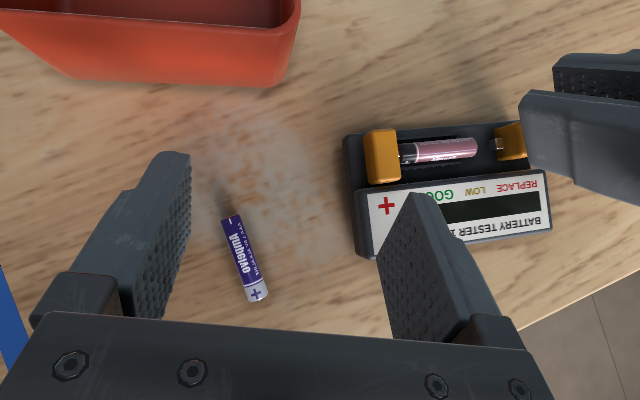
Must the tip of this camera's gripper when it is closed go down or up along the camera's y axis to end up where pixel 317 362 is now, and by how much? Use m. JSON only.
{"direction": "down", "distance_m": 0.024}

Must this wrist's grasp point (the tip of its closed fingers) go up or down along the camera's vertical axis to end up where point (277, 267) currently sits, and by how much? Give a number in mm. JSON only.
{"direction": "down", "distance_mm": 31}

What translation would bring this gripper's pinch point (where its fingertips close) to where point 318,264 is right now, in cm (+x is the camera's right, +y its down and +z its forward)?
(0.8, 3.0, 5.7)

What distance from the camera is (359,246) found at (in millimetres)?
180

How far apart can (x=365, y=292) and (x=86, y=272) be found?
0.15 metres

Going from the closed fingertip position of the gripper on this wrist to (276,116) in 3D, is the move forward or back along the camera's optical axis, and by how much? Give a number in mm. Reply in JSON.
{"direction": "forward", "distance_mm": 54}

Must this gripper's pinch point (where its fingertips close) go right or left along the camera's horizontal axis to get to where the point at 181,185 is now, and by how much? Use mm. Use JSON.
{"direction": "left", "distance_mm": 32}

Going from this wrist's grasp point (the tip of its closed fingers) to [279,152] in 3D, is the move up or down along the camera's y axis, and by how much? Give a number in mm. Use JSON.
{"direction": "up", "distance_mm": 30}

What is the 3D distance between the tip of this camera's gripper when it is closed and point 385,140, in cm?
6.6

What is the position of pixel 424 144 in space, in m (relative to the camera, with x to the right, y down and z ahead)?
(0.054, -0.029, 0.179)

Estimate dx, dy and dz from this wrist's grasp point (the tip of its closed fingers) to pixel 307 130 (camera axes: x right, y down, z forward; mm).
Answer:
(2, -43, 58)

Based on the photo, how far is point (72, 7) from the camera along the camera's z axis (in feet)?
0.54

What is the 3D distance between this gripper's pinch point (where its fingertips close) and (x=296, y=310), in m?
0.08

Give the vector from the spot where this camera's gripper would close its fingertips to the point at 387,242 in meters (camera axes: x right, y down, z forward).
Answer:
(0.036, 0.012, 0.007)

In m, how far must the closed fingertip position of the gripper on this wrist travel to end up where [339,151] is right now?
0.07

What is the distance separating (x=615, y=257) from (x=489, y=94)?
135 millimetres

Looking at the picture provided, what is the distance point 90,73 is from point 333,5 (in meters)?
0.13

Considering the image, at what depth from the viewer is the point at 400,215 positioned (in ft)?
0.43

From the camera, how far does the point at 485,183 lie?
18.4cm

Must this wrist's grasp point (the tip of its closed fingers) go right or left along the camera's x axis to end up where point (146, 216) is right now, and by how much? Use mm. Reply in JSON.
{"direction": "left", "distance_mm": 34}
